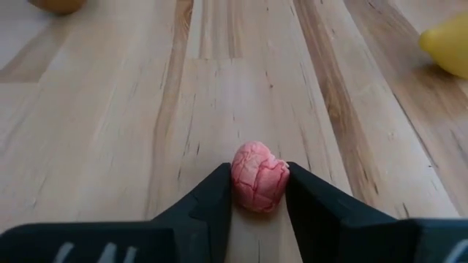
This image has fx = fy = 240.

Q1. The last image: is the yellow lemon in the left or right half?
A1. right

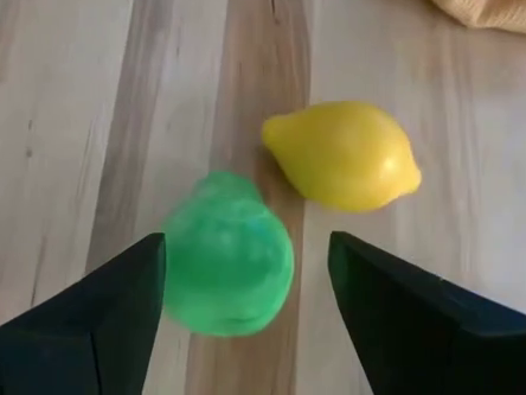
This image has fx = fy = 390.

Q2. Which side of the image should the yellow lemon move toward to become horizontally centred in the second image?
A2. left

